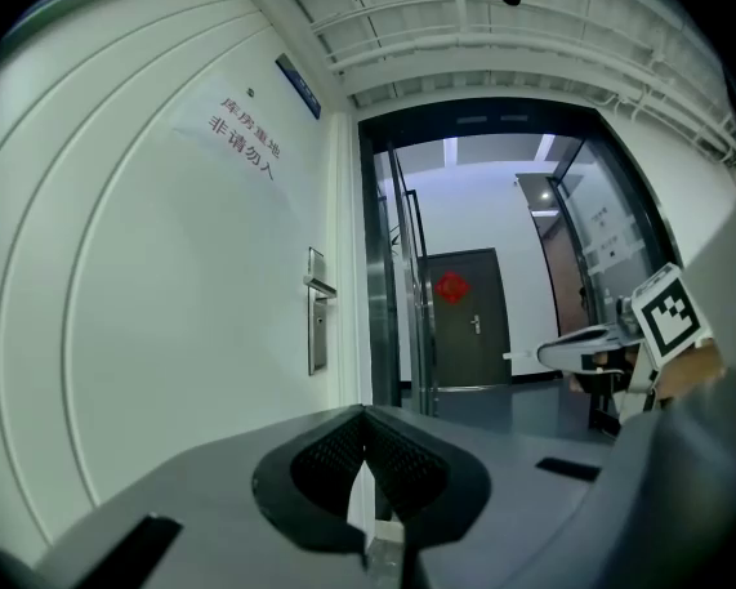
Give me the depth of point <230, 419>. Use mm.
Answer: 223
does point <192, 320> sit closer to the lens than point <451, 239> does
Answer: yes
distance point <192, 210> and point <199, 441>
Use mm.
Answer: 329
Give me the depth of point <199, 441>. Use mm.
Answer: 167
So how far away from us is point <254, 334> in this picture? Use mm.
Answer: 309
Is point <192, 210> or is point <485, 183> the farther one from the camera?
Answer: point <485, 183>
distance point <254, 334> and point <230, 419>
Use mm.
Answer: 148
